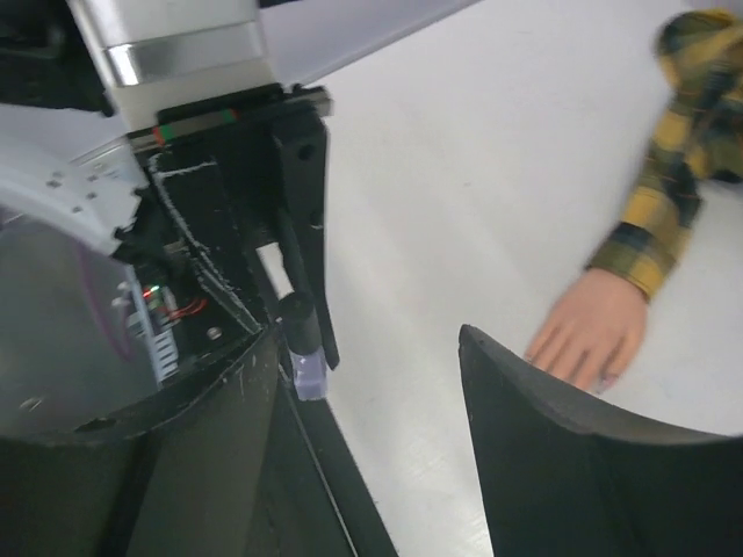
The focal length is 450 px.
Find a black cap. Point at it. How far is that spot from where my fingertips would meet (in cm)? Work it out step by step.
Where the fingertips would meet: at (368, 337), depth ≈ 14.9 cm
Black cap: at (300, 325), depth ≈ 19.3 cm
Ahead = object depth − fingertip depth = 19.3 − 14.9 = 4.4 cm
Right of the fingertips ≈ -3.0 cm
Down from the fingertips ≈ 0.0 cm
Total distance = √(ahead² + right² + down²) = √(4.4² + (-3.0)² + 0.0²) = 5.3 cm
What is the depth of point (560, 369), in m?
0.441
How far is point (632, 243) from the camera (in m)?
0.455
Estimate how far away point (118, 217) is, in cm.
41.8
